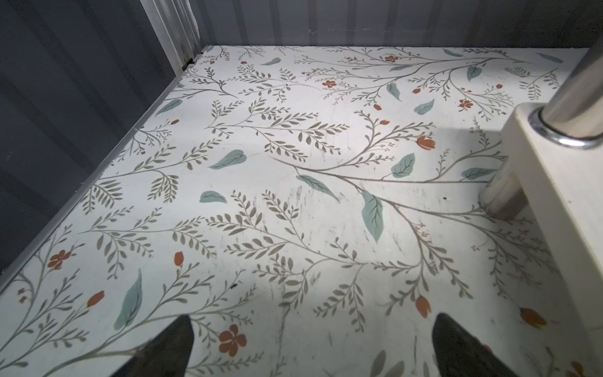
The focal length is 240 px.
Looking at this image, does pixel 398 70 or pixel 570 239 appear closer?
pixel 570 239

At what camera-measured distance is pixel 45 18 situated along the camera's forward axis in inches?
9.62

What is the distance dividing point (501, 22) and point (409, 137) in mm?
255

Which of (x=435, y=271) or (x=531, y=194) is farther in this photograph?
(x=435, y=271)

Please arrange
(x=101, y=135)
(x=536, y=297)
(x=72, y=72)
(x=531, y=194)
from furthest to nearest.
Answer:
(x=101, y=135)
(x=72, y=72)
(x=536, y=297)
(x=531, y=194)

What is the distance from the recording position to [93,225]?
7.41 inches

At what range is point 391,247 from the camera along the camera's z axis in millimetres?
156

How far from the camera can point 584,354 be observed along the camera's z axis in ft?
0.370

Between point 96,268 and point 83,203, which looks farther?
point 83,203

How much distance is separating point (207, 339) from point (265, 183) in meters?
0.105

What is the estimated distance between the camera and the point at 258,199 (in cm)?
18.9

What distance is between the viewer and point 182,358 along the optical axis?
9.0cm

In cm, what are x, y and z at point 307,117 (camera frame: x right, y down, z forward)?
(0.6, -6.7, 24.5)

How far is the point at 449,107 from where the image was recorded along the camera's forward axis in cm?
23.4

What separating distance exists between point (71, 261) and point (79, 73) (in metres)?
0.211

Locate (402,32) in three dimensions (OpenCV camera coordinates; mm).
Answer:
(147, -212, 346)

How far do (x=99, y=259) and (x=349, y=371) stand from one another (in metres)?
0.175

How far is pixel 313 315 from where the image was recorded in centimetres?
13.7

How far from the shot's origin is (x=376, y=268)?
0.149m

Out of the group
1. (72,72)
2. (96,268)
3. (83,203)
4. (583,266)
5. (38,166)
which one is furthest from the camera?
(72,72)

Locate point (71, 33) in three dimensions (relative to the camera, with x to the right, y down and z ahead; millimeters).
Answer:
(-240, -152, 266)

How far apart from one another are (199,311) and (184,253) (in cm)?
4.0

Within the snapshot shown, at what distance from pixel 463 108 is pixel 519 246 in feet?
0.456
